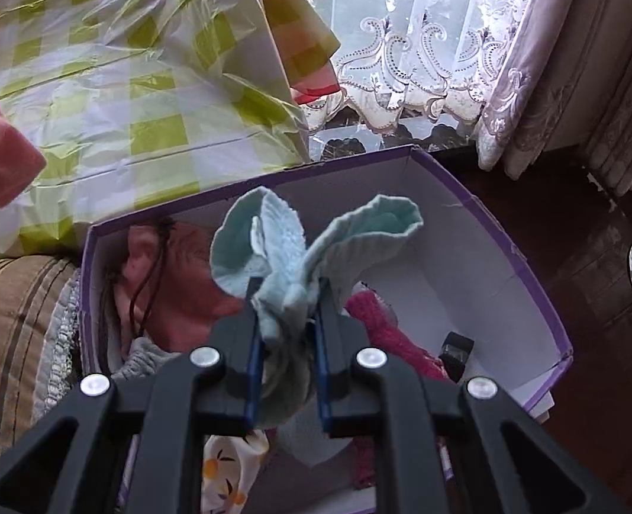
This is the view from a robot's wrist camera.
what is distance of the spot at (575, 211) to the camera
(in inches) Approximately 50.8 inches
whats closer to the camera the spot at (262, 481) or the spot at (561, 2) The spot at (262, 481)
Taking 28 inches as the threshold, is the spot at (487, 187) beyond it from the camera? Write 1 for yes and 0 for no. 1
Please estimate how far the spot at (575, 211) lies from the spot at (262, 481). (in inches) Approximately 62.8 inches
